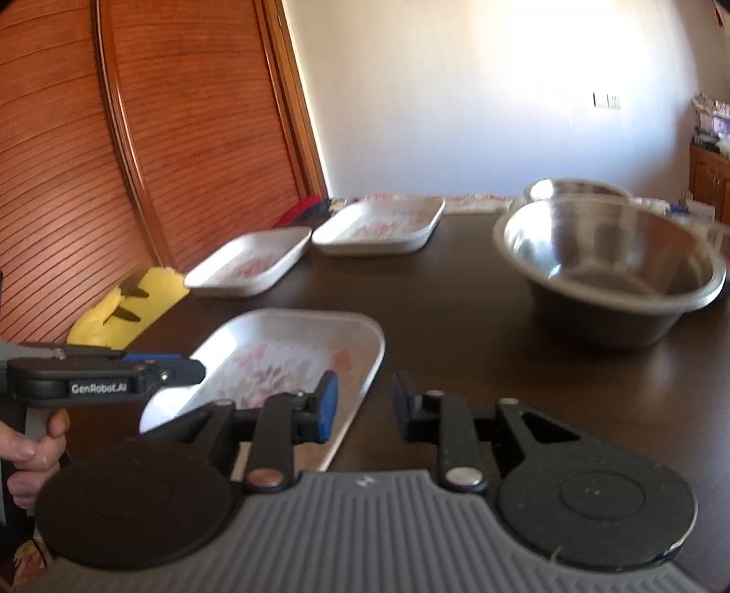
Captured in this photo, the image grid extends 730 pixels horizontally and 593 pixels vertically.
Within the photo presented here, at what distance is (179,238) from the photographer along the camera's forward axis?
0.863 metres

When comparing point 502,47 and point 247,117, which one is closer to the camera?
point 247,117

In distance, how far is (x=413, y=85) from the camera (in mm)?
1773

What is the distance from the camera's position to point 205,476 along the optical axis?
53mm

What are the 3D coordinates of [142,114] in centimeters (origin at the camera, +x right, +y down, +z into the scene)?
(-61.8, -50.8, 67.3)

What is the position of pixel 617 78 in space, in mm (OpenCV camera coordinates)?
(1431, -1261, 1203)

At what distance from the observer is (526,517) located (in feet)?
0.139

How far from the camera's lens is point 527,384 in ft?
0.570

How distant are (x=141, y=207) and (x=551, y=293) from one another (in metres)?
0.932

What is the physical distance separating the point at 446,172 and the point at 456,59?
2.451 ft

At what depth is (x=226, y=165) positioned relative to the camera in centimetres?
98.7

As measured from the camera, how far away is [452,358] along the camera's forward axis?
207 mm

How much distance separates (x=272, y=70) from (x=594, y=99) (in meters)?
1.714

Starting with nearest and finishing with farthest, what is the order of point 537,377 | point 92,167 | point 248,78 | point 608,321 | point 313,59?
1. point 608,321
2. point 537,377
3. point 92,167
4. point 248,78
5. point 313,59

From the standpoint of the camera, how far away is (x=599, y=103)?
1348mm

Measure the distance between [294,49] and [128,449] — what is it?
2627 mm

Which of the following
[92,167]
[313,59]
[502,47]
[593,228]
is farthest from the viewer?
[313,59]

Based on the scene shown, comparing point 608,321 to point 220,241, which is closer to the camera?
point 608,321

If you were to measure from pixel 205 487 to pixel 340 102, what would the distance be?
2.402 metres

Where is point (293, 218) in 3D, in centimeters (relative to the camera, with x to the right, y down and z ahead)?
(-28.1, -31.1, 125.5)

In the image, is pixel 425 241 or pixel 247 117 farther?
pixel 247 117

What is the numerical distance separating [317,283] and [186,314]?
16.2cm

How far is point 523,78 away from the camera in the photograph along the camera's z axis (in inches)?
58.57
